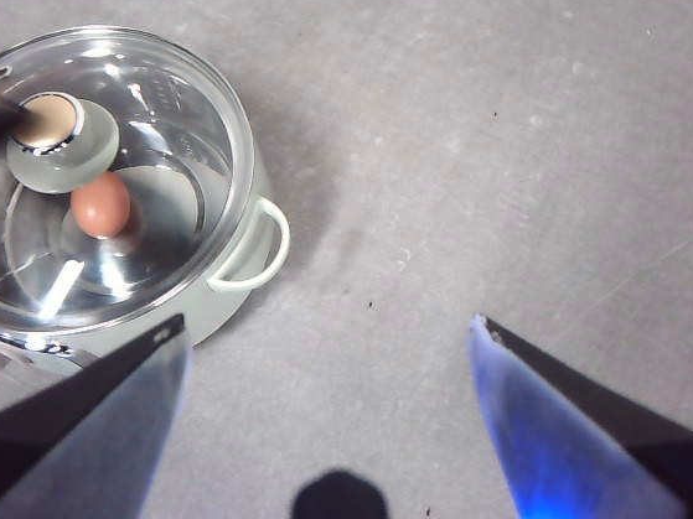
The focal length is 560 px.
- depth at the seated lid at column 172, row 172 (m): 0.51
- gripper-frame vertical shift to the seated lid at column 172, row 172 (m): 0.07 down
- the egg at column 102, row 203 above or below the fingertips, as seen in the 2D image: above
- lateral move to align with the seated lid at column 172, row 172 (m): 0.14 to the left
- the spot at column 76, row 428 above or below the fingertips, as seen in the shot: below
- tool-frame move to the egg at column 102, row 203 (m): 0.17 to the left, 0.07 down, 0.29 forward
